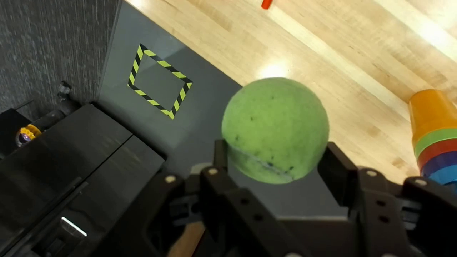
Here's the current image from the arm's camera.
In centimetres, what is the displacement from the camera's optical center to the green tennis ball? Use the axes x right, y down, z forward. Answer: (2.5, -0.4, 14.0)
Tell me the coordinates of the orange cup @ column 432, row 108 in the camera's frame of reference, where the axes are x right, y down, z forward, in centimetres. Answer: (35.8, -3.5, 46.0)
